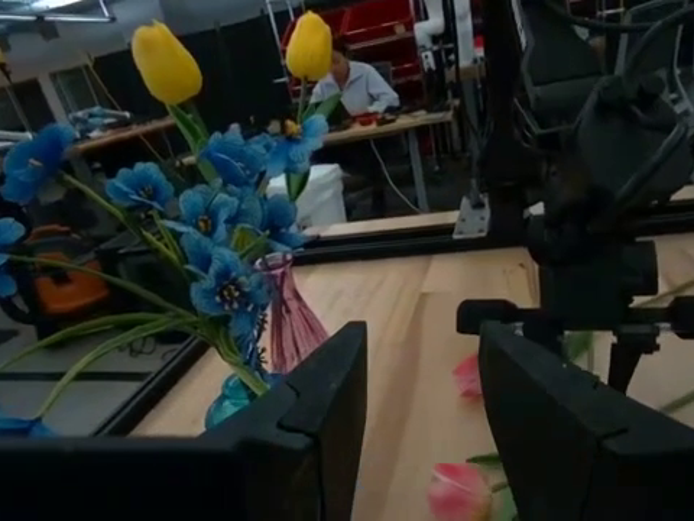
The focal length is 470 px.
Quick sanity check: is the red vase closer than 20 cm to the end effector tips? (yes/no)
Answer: No
